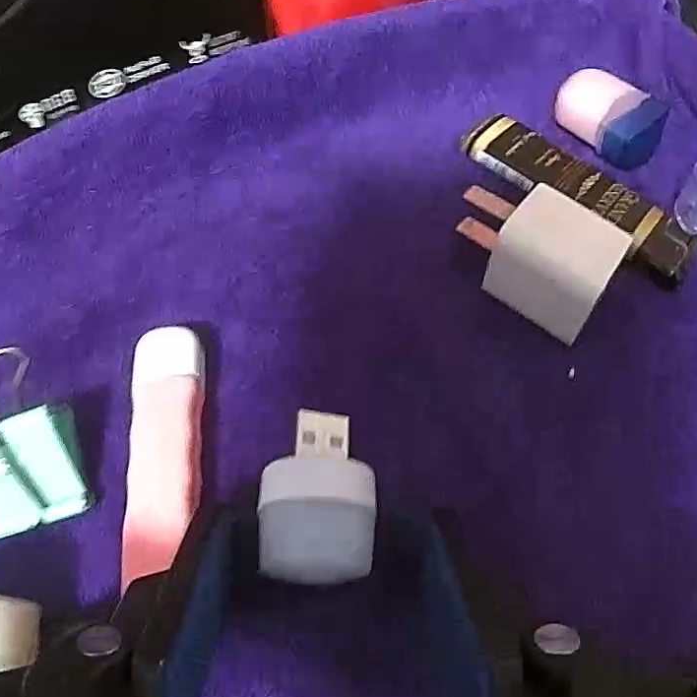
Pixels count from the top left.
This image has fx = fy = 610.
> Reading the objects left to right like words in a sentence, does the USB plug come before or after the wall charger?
before
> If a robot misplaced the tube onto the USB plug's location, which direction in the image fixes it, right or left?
left
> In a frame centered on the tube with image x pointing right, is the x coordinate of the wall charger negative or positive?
positive
